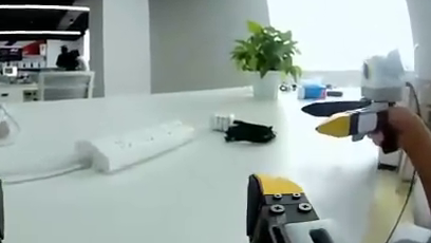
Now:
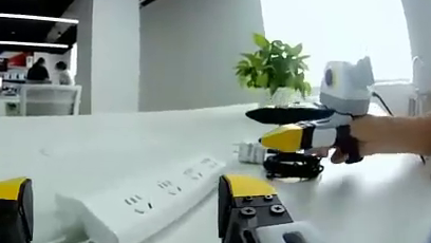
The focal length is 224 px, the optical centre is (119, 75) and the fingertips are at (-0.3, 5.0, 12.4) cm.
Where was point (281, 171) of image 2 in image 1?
[236, 136]
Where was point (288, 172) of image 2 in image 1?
[242, 137]
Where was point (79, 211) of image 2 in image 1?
[91, 149]
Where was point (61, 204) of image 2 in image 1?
[79, 146]
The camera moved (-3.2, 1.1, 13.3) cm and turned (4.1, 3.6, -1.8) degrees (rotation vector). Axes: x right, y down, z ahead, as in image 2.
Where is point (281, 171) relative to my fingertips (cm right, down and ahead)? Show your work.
Match in image 1: (236, 136)
Lens distortion: too large to triangulate
Depth by eye ≈ 22.2 cm
Right of the camera ≈ 21.7 cm
Down from the camera ≈ 12.9 cm
Offset = (right, down, depth) - fingertips = (21.7, 12.9, 22.2) - (-0.3, 5.0, 12.4) = (22.0, 7.9, 9.8) cm
Between the fingers? no
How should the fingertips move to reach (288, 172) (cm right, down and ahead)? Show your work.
Match in image 1: (242, 137)
Lens distortion: too large to triangulate
Depth by eye ≈ 21.4 cm
Right of the camera ≈ 22.6 cm
Down from the camera ≈ 13.0 cm
Offset = (right, down, depth) - fingertips = (22.6, 13.0, 21.4) - (-0.3, 5.0, 12.4) = (22.9, 8.0, 9.0) cm
Between the fingers? no
